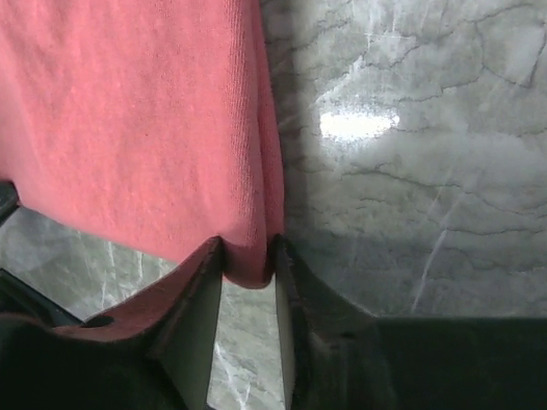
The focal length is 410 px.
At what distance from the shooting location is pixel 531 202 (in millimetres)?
94

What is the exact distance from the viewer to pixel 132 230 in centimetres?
18.4

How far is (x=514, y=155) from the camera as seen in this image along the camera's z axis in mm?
92

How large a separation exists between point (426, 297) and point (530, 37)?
0.239 ft

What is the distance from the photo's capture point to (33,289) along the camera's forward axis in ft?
1.323

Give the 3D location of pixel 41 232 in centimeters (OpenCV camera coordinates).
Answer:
(-18.3, 2.2, 31.6)

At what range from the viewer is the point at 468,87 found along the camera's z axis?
0.303ft

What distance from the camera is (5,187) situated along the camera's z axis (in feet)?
0.835

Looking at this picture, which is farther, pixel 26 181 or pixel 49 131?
pixel 26 181

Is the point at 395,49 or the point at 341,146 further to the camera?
the point at 341,146

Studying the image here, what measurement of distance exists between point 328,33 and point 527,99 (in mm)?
50

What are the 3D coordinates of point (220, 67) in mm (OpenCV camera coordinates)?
(-15, -39, 116)

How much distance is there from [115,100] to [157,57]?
0.033m

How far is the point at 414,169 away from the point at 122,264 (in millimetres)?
193

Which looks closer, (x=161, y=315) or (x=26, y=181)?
(x=161, y=315)

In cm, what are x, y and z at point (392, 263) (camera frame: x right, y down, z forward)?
(3.6, 1.8, 12.4)

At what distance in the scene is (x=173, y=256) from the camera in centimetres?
17.2

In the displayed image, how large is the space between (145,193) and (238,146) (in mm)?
62

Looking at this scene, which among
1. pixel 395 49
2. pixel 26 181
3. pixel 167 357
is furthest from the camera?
pixel 26 181

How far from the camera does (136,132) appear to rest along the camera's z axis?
154 mm

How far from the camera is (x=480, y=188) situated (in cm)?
9.9

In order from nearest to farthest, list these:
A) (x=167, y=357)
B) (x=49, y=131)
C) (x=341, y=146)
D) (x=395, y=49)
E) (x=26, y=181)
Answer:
(x=167, y=357)
(x=395, y=49)
(x=341, y=146)
(x=49, y=131)
(x=26, y=181)

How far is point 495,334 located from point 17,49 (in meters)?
0.218
